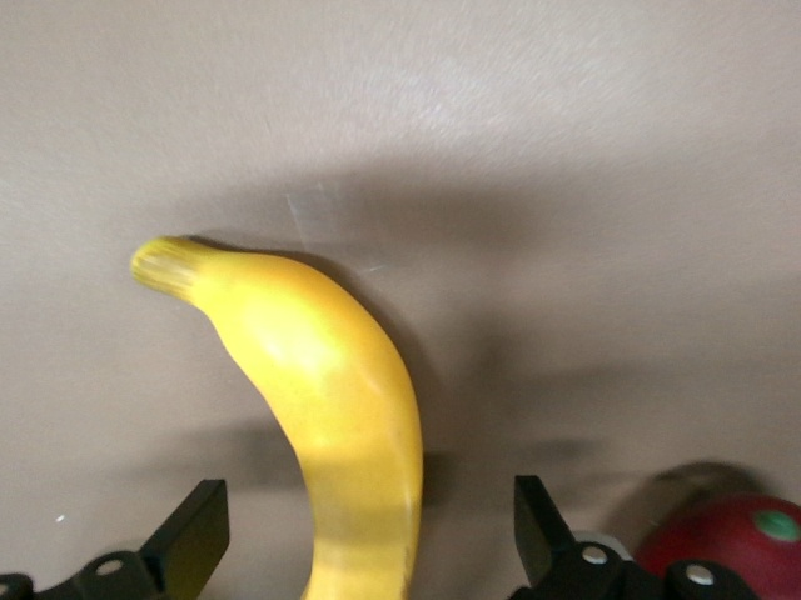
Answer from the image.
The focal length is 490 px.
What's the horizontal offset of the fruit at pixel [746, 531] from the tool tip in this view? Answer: Right: 106 millimeters
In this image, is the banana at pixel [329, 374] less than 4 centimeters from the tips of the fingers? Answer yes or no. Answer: No
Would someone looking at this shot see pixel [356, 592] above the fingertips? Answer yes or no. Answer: No
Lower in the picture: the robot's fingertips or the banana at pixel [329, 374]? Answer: The robot's fingertips
